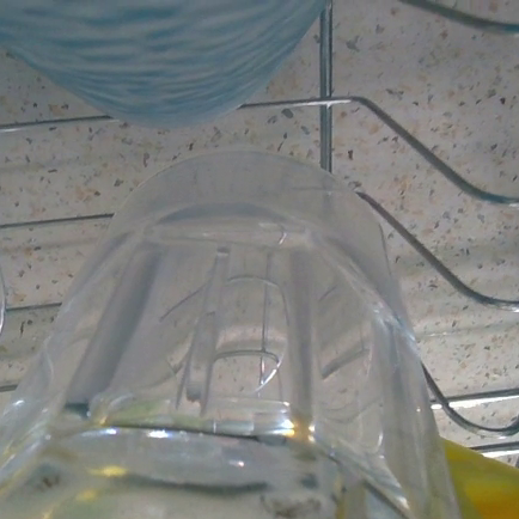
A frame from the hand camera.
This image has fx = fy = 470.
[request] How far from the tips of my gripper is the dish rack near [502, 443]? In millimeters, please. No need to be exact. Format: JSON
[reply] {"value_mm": 206}
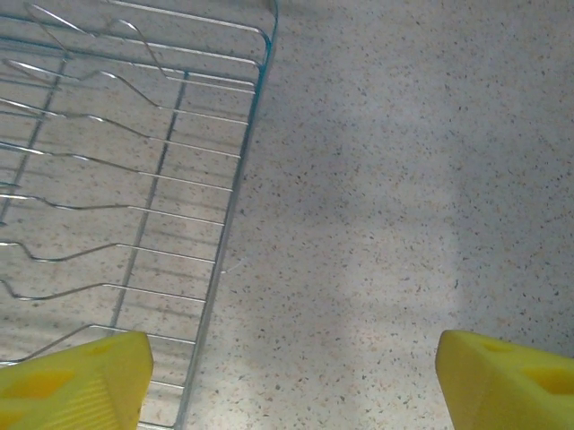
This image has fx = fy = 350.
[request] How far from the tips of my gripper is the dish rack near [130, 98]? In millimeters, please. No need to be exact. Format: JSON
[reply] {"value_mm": 317}
